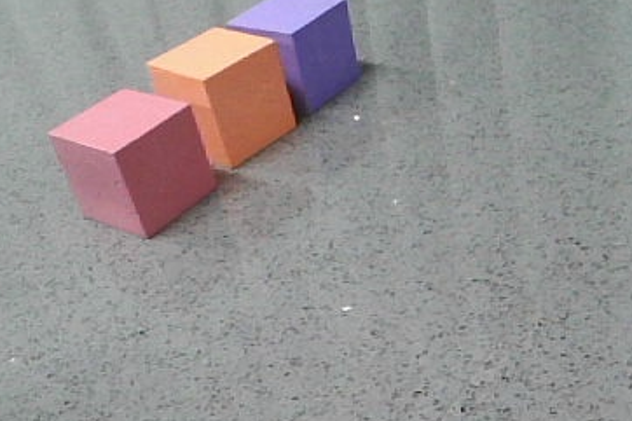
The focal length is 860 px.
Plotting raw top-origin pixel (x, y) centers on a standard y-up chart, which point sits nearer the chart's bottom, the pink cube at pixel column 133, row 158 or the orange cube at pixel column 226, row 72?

the orange cube

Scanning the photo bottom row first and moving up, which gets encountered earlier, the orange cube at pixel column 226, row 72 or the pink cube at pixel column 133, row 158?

the pink cube

